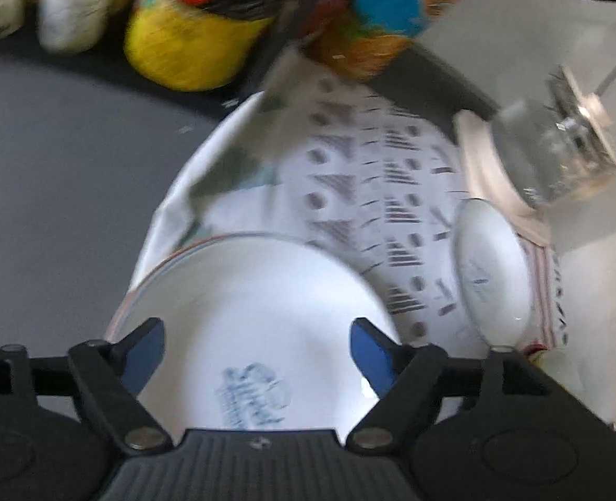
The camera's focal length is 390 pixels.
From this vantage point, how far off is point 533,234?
Maybe 20.4 in.
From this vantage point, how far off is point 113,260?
Maybe 9.4 in.
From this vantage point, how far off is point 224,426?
Maybe 9.3 in.
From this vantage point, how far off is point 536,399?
Maybe 2.8 in.
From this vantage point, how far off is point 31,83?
Maybe 9.0 in.
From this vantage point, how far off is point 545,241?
Maybe 21.2 in.
